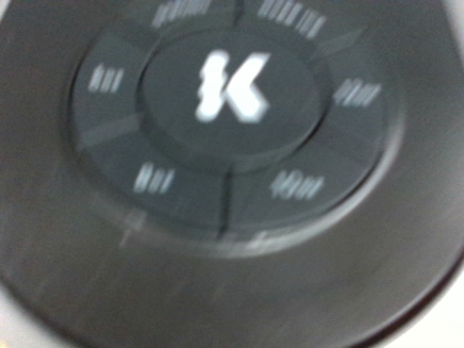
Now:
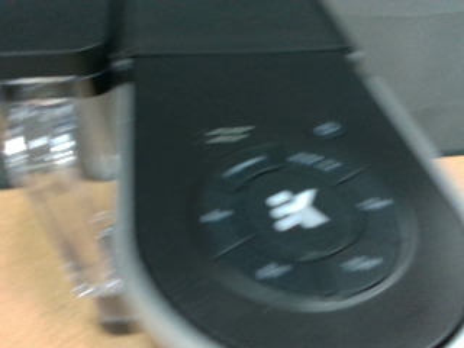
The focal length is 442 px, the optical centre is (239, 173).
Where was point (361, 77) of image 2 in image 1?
out of view
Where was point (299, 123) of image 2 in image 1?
out of view
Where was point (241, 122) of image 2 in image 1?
out of view
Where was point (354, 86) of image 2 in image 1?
out of view
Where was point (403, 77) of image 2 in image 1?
out of view
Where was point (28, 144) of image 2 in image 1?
out of view
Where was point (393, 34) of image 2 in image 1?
out of view
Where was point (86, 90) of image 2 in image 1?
out of view
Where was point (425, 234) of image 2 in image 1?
[419, 153]
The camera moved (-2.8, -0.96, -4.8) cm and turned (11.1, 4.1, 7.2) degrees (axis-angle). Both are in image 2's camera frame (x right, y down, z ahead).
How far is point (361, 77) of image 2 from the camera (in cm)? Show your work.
Match in image 1: out of view, so can't triangulate
Depth ≈ 20.6 cm
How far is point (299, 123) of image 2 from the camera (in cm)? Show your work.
Match in image 1: out of view, so can't triangulate
Depth ≈ 17.8 cm
